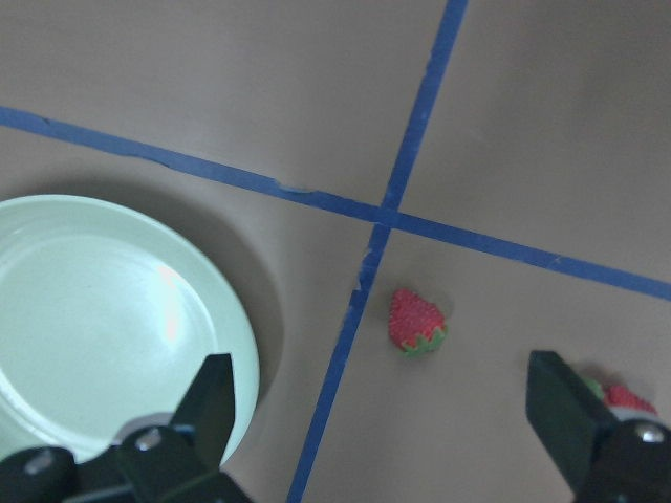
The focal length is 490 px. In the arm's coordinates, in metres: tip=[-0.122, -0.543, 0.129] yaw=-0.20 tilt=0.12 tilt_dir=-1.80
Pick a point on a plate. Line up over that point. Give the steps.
Plate: at (115, 308)
Where the gripper would land: (369, 251)
Offset right in the picture ≈ -0.147 m
Offset up in the picture ≈ -0.032 m
Picture right, in the arm's axes = (cos(yaw), sin(yaw)) = (cos(-0.20), sin(-0.20)) = (0.980, -0.199)
Picture up, in the arm's axes = (-sin(yaw), cos(yaw)) = (0.199, 0.980)
Move = offset right * picture right + offset up * picture up = -0.147 * (0.980, -0.199) + (-0.032) * (0.199, 0.980) = (-0.150, -0.002) m
New position = tip + move = (-0.122, -0.543) + (-0.150, -0.002) = (-0.272, -0.545) m
Length of the move = sqrt((-0.150)^2 + (-0.002)^2) = 0.150 m
Lined up already (within 0.02 m)? 0.150 >= 0.02, so no
